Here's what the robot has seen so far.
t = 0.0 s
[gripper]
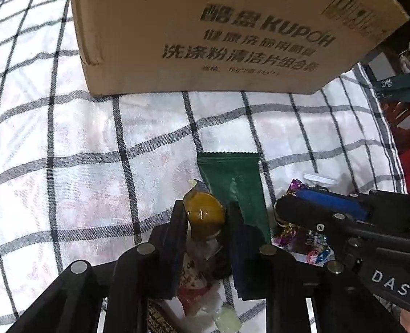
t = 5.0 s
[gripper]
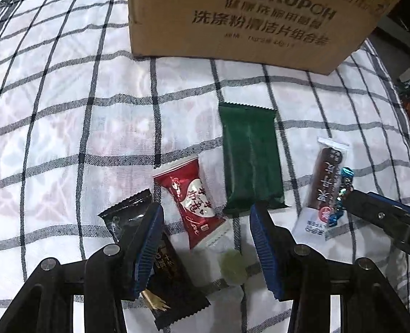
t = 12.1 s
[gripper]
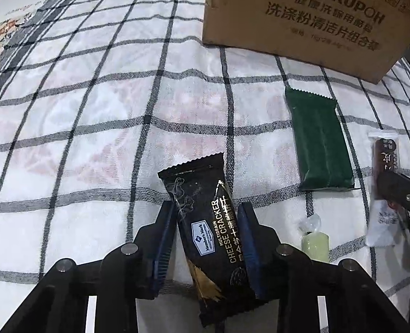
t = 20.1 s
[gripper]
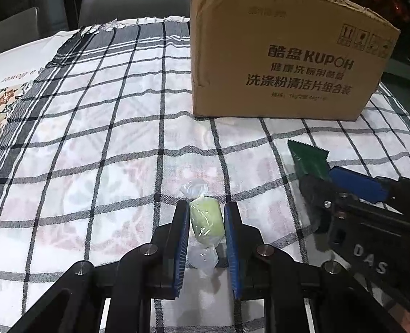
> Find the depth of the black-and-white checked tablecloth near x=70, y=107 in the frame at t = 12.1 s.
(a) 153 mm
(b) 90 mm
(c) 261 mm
(a)
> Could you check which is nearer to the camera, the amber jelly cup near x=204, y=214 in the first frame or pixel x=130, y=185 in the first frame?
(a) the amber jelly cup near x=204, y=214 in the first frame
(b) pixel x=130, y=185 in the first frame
(a)
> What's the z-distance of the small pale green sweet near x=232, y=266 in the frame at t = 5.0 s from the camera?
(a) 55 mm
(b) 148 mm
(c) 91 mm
(b)
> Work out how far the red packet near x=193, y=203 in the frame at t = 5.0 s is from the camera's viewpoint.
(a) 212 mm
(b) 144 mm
(b)
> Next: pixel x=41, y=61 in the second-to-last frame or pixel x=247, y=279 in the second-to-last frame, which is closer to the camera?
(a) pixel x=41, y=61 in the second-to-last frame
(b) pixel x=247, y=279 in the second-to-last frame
(b)
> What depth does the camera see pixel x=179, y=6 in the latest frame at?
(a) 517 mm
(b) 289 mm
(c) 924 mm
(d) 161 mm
(a)
